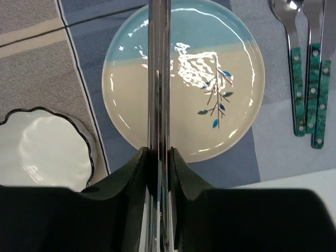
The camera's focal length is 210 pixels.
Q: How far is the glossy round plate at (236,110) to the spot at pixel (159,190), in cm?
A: It's about 18.6 cm.
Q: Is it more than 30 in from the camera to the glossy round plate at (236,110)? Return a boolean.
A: False
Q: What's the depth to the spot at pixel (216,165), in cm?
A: 29.0 cm, roughly.
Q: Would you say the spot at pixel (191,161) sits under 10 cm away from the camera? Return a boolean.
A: False
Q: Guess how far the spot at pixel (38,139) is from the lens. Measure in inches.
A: Roughly 11.4 in from the viewpoint.
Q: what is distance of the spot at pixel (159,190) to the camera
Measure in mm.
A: Around 125 mm.
